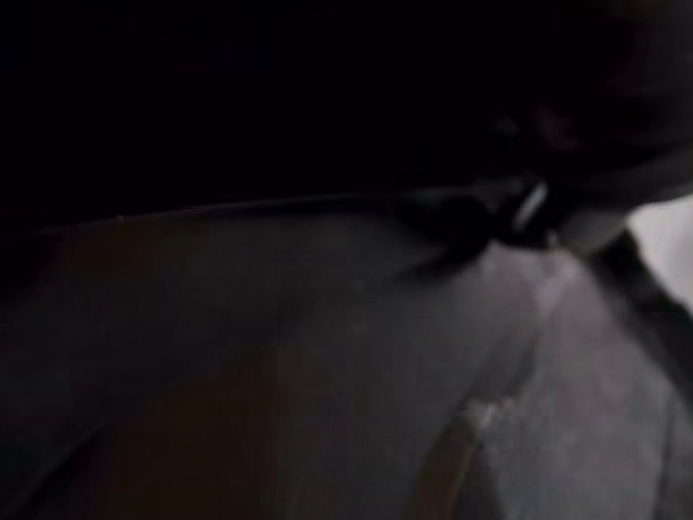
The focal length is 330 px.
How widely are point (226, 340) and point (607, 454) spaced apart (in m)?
0.140

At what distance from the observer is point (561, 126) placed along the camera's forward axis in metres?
0.070

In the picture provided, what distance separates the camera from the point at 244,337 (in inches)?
2.93

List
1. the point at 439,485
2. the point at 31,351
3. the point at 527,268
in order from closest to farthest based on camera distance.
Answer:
the point at 31,351
the point at 439,485
the point at 527,268

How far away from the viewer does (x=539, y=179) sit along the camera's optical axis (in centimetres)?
8.8

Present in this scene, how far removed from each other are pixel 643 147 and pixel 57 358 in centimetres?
12.7

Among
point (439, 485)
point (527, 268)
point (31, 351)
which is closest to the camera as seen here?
point (31, 351)

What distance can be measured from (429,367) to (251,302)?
6.6 cm

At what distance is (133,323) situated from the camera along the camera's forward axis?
6.8 centimetres

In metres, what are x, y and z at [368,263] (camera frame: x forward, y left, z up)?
(0.091, -0.003, 0.001)

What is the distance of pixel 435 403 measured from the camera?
0.108m

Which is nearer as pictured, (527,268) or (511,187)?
(511,187)

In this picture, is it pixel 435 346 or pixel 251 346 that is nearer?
pixel 251 346

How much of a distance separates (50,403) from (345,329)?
0.063 m

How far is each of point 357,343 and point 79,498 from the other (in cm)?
6.9

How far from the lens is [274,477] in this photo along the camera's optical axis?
0.239 ft

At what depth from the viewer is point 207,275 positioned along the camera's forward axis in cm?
7.5

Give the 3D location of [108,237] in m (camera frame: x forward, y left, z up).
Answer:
(0.071, 0.054, 0.007)

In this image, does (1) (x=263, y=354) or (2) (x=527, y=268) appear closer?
(1) (x=263, y=354)

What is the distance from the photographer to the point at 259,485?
0.223 ft

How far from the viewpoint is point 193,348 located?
70mm

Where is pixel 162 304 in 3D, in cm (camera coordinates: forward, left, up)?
(7.0, 4.2, -0.8)

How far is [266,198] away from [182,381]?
4.4 centimetres
